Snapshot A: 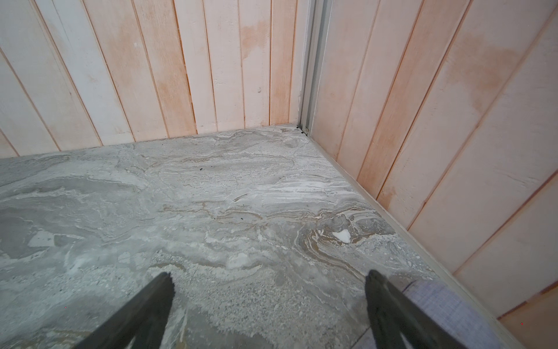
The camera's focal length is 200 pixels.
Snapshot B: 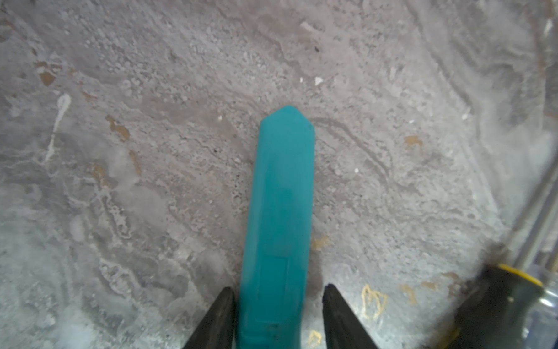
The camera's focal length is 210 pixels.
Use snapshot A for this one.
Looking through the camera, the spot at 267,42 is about 0.429 m away.
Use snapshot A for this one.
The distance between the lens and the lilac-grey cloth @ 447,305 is 0.154 m.
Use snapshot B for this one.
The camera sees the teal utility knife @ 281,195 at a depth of 0.085 m.
